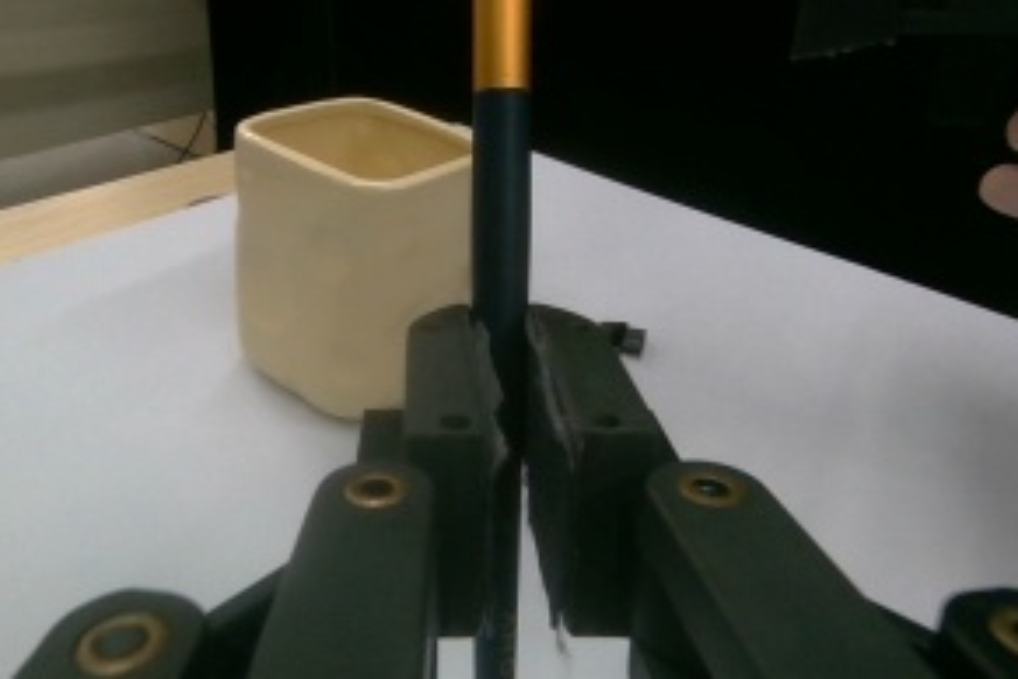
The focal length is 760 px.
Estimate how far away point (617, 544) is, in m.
0.075
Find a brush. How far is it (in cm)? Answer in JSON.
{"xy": [498, 8], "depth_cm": 8.4}
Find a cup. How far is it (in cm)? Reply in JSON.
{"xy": [341, 253], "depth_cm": 27.3}
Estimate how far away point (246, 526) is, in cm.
26.6
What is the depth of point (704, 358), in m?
0.399
